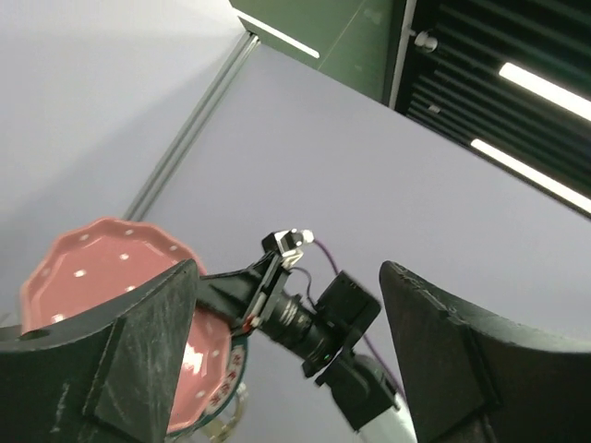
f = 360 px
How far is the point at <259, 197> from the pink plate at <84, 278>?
The segment joining the point at <259, 197> and the pink plate at <84, 278> has a length of 0.517 metres.
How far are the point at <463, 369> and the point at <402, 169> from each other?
The straight-line distance between the point at <463, 369> and the point at <402, 169> is 0.701 metres.
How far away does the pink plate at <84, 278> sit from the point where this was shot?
Relative to the camera, the pink plate at <84, 278> sits at a depth of 0.306 metres.
